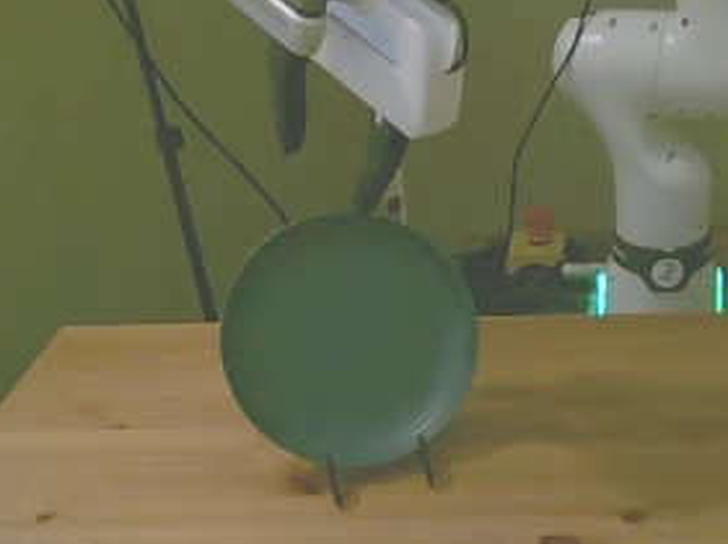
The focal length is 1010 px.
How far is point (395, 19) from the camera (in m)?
0.605
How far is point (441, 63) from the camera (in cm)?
61.1
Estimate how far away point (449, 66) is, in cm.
61.2
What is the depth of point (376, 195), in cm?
73.3
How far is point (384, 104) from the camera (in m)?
0.645
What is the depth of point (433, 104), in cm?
62.6
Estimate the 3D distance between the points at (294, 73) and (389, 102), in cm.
12.1
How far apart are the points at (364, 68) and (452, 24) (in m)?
0.078
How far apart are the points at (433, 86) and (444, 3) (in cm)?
4.9
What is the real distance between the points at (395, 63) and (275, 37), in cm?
13.8
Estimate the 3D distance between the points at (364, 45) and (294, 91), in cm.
11.7
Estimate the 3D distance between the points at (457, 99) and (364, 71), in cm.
6.3
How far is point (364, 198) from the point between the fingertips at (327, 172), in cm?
5.0
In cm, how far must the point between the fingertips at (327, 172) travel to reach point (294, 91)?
6.1
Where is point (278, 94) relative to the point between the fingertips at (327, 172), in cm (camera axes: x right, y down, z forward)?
-3.3, -5.3, -1.6
